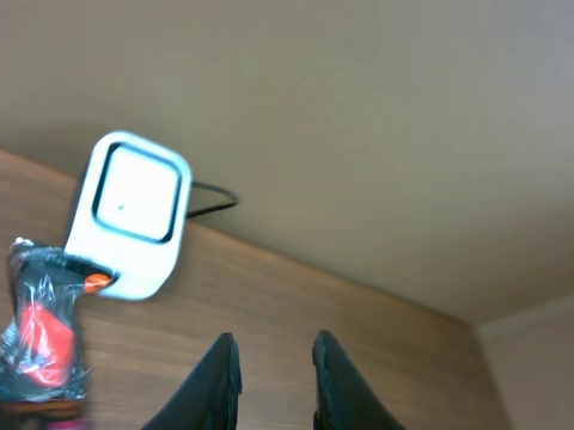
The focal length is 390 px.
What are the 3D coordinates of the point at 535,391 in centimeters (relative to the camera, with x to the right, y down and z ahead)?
(47.4, 33.7, 74.5)

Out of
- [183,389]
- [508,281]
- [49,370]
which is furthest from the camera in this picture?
[508,281]

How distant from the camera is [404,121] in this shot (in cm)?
38.7

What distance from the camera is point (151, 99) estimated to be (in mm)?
343

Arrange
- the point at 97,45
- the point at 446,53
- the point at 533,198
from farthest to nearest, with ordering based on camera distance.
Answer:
the point at 533,198
the point at 446,53
the point at 97,45

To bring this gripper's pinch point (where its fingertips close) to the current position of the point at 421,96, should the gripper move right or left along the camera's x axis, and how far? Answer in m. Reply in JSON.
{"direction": "right", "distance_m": 0.129}

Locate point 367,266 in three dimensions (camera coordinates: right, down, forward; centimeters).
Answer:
(12.6, 8.1, 61.0)

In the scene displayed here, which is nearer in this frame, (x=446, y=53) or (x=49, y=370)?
(x=49, y=370)

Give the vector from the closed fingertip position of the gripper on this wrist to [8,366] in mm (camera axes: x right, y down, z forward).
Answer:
(-184, 68, 159)

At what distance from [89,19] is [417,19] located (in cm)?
25.1

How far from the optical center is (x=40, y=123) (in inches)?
13.81

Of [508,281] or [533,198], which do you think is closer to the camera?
[533,198]

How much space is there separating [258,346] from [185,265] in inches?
4.75

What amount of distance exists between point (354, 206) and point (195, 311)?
0.23 m

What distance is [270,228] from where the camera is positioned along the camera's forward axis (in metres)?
0.51

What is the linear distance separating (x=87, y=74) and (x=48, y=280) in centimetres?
17.0

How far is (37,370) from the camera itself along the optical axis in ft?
0.86

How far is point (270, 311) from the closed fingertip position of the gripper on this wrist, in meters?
0.38

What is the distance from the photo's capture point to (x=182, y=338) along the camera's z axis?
373 millimetres

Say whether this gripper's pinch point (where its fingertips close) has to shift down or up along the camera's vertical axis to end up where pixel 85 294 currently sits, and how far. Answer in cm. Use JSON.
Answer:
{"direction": "down", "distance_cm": 3.6}

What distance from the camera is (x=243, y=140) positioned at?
39.1 centimetres

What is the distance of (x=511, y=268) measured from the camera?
65.6 cm

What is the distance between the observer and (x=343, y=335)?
0.53 meters

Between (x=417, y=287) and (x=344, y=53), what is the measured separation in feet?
1.56

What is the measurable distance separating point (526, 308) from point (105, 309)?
0.80m

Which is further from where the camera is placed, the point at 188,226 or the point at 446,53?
the point at 188,226

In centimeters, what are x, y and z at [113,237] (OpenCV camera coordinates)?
(-14.0, 1.8, 30.8)
